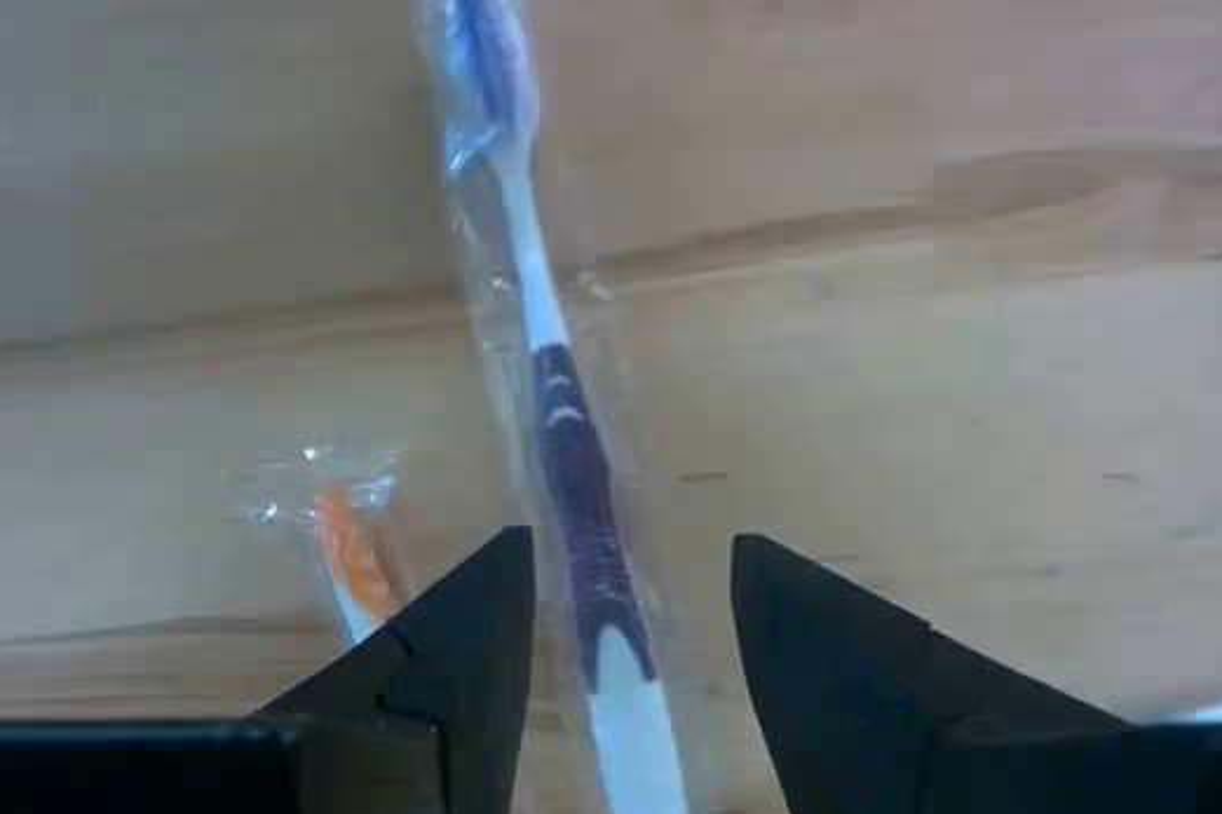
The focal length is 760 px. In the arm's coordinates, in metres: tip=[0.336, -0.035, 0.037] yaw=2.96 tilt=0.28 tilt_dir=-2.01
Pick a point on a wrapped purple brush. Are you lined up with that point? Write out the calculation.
Wrapped purple brush: pixel (564, 458)
Where the gripper would land: (609, 522)
Error right in the picture ~ -0.008 m
Error up in the picture ~ 0.012 m
Picture right, in the arm's axes = (cos(yaw), sin(yaw)) = (cos(2.96), sin(2.96)) = (-0.984, 0.181)
Picture up, in the arm's axes = (-sin(yaw), cos(yaw)) = (-0.181, -0.984)
Move = error right * picture right + error up * picture up = -0.008 * (-0.984, 0.181) + 0.012 * (-0.181, -0.984) = (0.006, -0.013) m
Target = tip + move = (0.336, -0.035) + (0.006, -0.013) = (0.342, -0.048) m
Distance to move = sqrt(0.006**2 + (-0.013)**2) = 0.014 m
Lined up (within 0.02 m)? 0.014 < 0.02, so yes
